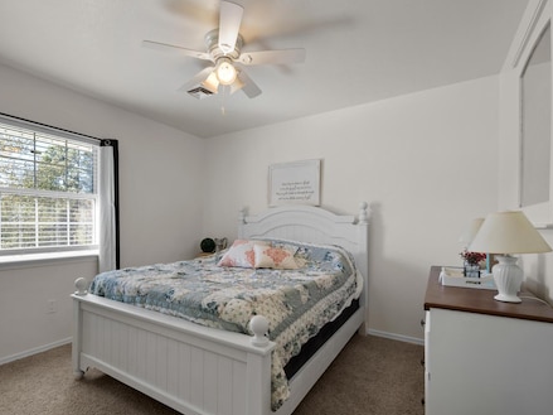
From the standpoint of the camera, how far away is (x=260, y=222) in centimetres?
376

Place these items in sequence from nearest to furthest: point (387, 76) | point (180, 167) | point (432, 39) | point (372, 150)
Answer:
point (432, 39), point (387, 76), point (372, 150), point (180, 167)

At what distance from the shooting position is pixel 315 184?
3.54 meters

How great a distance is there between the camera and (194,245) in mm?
4185

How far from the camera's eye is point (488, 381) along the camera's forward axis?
48.3 inches

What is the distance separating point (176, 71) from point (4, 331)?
246cm

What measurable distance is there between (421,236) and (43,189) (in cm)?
342

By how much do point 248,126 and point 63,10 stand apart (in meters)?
2.38

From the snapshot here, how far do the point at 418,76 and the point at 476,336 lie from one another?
227 centimetres

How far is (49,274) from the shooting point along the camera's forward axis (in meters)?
2.48

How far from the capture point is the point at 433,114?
10.2 feet

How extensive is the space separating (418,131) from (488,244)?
6.55 feet

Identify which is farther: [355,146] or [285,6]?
[355,146]

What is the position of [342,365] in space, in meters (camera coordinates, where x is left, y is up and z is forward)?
(-0.49, -1.25, 2.49)

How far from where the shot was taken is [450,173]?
3008 mm

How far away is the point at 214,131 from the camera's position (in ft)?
13.4

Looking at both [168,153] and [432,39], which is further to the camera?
[168,153]

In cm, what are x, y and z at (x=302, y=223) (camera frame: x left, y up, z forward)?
(-26, -19, 351)

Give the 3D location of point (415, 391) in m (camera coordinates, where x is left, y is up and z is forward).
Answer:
(-0.89, -1.22, 2.15)

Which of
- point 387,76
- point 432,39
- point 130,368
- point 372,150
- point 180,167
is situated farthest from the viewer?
point 180,167

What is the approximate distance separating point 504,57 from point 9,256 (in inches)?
161

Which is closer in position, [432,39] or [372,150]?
[432,39]

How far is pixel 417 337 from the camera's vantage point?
10.1 ft
